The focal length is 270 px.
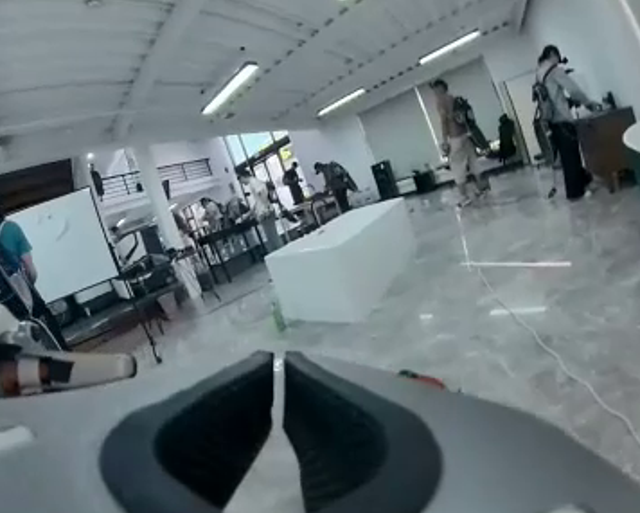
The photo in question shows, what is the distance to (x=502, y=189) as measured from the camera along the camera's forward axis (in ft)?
12.907

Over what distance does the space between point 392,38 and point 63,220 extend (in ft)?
17.015

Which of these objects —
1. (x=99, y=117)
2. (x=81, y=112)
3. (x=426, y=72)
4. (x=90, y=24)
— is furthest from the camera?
(x=426, y=72)

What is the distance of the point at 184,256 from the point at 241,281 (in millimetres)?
1104

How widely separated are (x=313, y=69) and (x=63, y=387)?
4.853 meters

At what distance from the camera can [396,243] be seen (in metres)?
2.446

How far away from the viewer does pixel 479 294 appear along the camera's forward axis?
165.9cm

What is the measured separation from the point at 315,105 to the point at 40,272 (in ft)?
16.411

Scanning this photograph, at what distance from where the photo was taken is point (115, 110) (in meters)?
2.351

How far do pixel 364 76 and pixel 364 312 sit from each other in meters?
4.602

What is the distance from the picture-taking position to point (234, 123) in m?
4.228

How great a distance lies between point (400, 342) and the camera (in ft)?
4.991

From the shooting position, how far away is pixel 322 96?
15.466ft

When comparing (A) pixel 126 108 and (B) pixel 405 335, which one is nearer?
(B) pixel 405 335

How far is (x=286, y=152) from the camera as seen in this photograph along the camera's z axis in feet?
15.591

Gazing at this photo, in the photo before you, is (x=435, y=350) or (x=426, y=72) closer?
(x=435, y=350)

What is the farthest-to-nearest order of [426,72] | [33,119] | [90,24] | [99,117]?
[426,72] → [99,117] → [33,119] → [90,24]

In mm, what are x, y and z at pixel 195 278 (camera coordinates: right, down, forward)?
(-1879, 365, 3854)

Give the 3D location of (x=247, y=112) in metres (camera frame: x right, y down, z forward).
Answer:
(-1.213, -2.464, 4.111)

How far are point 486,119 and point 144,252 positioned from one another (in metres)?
6.740

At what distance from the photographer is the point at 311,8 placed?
228.6cm

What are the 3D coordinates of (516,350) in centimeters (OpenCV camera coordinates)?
(89.2, 43.8, 110.9)
